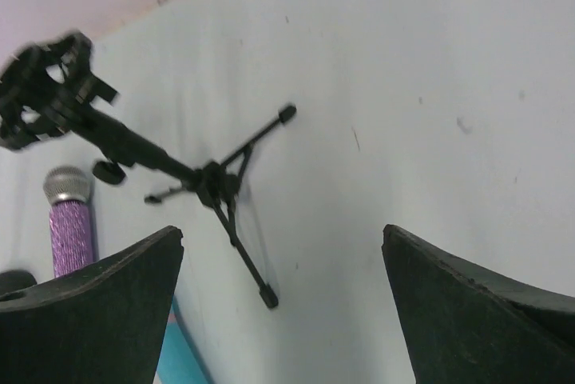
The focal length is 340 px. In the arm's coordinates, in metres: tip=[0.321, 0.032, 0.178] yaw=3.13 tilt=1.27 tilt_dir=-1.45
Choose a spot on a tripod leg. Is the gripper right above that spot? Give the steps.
Tripod leg: at (267, 294)
Spot straight below the gripper: (360, 276)
Offset right in the image ≈ -0.081 m
Offset up in the image ≈ -0.013 m
Image right, in the arm's axes = (cos(yaw), sin(yaw)) = (cos(3.13), sin(3.13)) = (-1.000, 0.012)
Image up, in the arm's axes = (-sin(yaw), cos(yaw)) = (-0.012, -1.000)
Move = offset right · image right + offset up · image up = -0.081 · (-1.000, 0.012) + (-0.013) · (-0.012, -1.000) = (0.081, 0.012) m
Goal = tip + move = (0.321, 0.032) + (0.081, 0.012) = (0.402, 0.044) m
Length of the move = √(0.081² + 0.012²) = 0.082 m
Lined up (within 0.02 m)? 0.082 ≥ 0.02, so no
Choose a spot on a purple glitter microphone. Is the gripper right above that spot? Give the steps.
Purple glitter microphone: at (67, 186)
Spot straight below the gripper: (360, 276)
Offset right in the image ≈ -0.334 m
Offset up in the image ≈ 0.116 m
Image right, in the arm's axes = (cos(yaw), sin(yaw)) = (cos(3.13), sin(3.13)) = (-1.000, 0.012)
Image up, in the arm's axes = (-sin(yaw), cos(yaw)) = (-0.012, -1.000)
Move = offset right · image right + offset up · image up = -0.334 · (-1.000, 0.012) + 0.116 · (-0.012, -1.000) = (0.333, -0.120) m
Goal = tip + move = (0.321, 0.032) + (0.333, -0.120) = (0.654, -0.088) m
Length of the move = √(0.333² + (-0.120)²) = 0.354 m
Lined up (within 0.02 m)? 0.354 ≥ 0.02, so no
